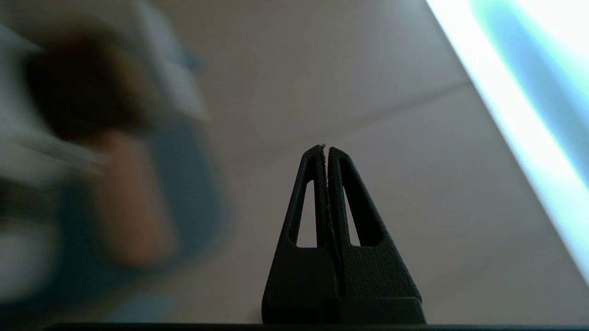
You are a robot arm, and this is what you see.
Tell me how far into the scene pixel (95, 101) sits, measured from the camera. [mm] 483 mm
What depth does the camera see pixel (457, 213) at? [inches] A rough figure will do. 50 in
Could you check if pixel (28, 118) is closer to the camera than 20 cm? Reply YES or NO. NO
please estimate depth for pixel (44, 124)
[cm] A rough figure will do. 47 cm
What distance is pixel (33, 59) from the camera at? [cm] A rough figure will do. 49 cm
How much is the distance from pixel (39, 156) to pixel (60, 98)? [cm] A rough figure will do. 10 cm
